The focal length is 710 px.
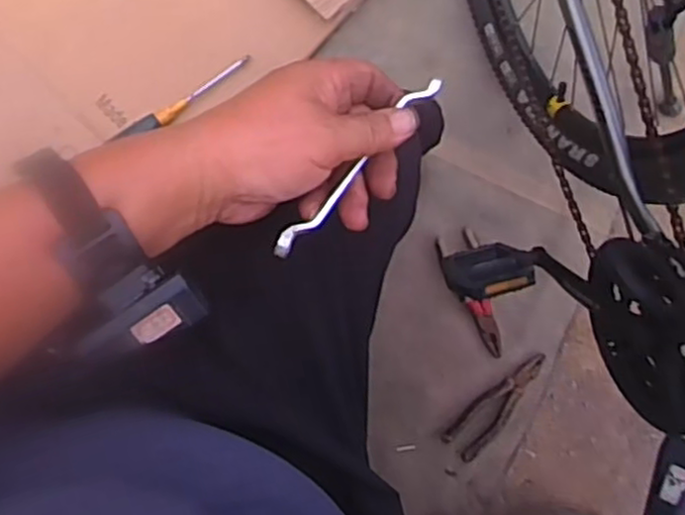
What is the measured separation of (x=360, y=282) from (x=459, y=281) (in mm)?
290

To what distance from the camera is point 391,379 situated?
0.934 metres

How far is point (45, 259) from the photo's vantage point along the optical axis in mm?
325

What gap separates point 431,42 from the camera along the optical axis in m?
0.937

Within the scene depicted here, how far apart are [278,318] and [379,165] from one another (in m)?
0.114

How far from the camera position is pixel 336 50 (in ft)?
3.063

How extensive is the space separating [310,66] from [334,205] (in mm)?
78

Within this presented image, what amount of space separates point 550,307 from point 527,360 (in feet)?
0.252

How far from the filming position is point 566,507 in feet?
3.001

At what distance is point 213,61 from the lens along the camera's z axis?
0.894 metres

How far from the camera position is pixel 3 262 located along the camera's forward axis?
1.027 ft

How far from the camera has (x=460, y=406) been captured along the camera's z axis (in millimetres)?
906

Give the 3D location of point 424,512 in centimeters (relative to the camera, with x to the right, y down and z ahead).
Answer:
(10.3, 32.2, 90.0)

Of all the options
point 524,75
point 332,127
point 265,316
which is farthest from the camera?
point 524,75

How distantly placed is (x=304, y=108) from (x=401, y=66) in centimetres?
60.1

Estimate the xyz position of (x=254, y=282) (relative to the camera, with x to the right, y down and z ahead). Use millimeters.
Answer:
(-53, 15, 433)

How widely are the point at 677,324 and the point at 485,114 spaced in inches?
16.48

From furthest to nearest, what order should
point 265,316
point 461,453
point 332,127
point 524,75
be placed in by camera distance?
point 461,453
point 524,75
point 265,316
point 332,127

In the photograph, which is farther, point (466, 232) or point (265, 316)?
point (466, 232)

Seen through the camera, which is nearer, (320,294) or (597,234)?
(320,294)

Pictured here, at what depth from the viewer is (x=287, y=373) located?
17.95 inches

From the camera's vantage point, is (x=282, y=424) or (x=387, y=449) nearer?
(x=282, y=424)

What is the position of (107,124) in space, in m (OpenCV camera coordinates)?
(-0.304, -0.172, 0.921)
